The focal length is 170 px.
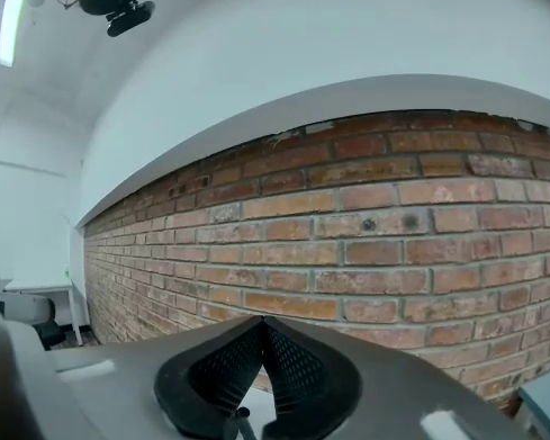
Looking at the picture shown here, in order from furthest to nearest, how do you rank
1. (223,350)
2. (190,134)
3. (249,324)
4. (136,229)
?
(136,229)
(190,134)
(249,324)
(223,350)

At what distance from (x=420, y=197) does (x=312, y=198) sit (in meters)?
0.222

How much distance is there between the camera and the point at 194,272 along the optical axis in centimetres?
48.1

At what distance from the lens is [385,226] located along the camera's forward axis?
0.301m

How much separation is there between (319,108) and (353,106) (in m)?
0.066

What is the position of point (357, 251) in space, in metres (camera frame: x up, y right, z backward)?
(-0.060, 0.164, -0.316)

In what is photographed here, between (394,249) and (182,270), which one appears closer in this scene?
(394,249)

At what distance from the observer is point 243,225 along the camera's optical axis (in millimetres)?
430

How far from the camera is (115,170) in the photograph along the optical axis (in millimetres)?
601

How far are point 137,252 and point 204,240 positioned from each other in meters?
0.481

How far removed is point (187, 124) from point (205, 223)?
27.9 centimetres

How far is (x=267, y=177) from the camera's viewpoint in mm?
421

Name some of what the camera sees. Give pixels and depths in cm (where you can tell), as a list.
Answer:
- ceiling light strip (15, 12)
- brick wall (414, 249): 27.2 cm

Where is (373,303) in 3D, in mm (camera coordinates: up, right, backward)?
(-160, 197, -285)

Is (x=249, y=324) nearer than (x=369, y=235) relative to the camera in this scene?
Yes

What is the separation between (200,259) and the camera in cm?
47.6

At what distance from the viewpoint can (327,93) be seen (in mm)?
261

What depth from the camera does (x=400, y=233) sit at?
0.287 meters
